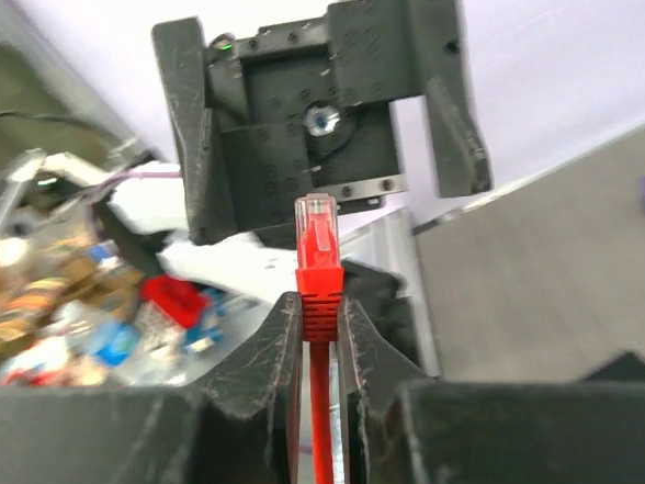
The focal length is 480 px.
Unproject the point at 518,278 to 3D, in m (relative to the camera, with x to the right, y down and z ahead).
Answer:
(0.226, 0.042, 0.542)

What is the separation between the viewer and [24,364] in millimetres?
2900

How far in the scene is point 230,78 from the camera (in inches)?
9.15

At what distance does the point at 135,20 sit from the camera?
0.627 m

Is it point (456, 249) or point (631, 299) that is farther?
point (456, 249)

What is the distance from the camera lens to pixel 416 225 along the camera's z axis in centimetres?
79.2

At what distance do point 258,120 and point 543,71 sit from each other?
559 millimetres

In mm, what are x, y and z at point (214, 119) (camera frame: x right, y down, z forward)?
(-44, -50, 194)

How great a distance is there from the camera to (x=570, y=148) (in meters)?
0.650

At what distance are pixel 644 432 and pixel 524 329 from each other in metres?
0.501

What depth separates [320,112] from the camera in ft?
0.777

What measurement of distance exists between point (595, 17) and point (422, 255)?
379mm

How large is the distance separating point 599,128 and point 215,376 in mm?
769

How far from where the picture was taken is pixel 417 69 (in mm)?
222

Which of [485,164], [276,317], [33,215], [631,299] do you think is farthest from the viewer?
[33,215]

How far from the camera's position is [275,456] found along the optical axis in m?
0.070

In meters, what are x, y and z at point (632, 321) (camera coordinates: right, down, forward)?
(0.287, 0.073, 0.429)

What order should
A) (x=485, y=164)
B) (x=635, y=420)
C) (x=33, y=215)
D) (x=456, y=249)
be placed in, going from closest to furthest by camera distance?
(x=635, y=420), (x=485, y=164), (x=456, y=249), (x=33, y=215)

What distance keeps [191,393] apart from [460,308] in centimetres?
55.3

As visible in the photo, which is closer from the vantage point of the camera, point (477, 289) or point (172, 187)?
point (172, 187)

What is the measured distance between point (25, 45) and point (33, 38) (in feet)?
0.047

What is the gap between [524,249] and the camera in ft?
1.861
